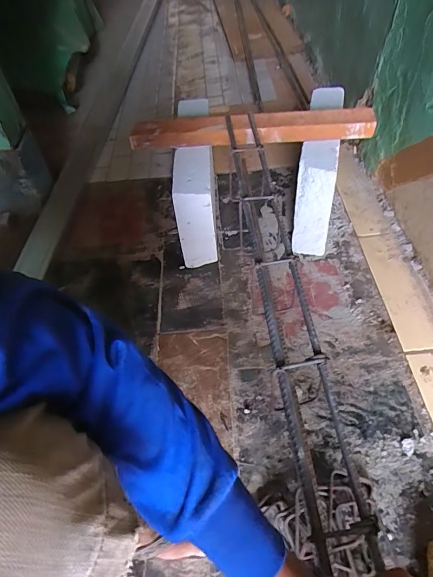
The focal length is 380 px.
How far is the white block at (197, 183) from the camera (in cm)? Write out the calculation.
Opposite edges: (188, 99), (195, 268)
True span ~ 40.5 cm
Apparent span = sqrt((195 - 188)**2 + (268 - 99)**2) = 169 px
Depth = focal length * true span / apparent span = 380 * 40.5 / 169 = 91.1 cm
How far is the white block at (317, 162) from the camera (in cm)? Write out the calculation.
Opposite edges: (328, 87), (307, 256)
True span ~ 39.1 cm
Apparent span = sqrt((328 - 307)**2 + (256 - 87)**2) = 170 px
Depth = focal length * true span / apparent span = 380 * 39.1 / 170 = 87.4 cm
